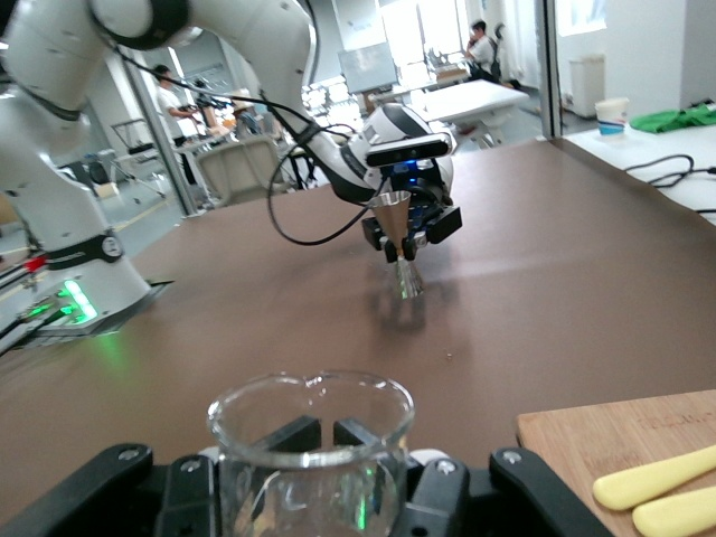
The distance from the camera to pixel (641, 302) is 47.4 centimetres.
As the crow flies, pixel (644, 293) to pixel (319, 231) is 65.5 centimetres.
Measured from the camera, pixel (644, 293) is 48.7 centimetres away.
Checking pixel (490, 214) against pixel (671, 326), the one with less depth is pixel (671, 326).
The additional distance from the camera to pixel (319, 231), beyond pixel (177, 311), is 21.9 centimetres.
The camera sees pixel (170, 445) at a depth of 44.8 centimetres.
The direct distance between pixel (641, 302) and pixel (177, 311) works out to 69.7 centimetres.
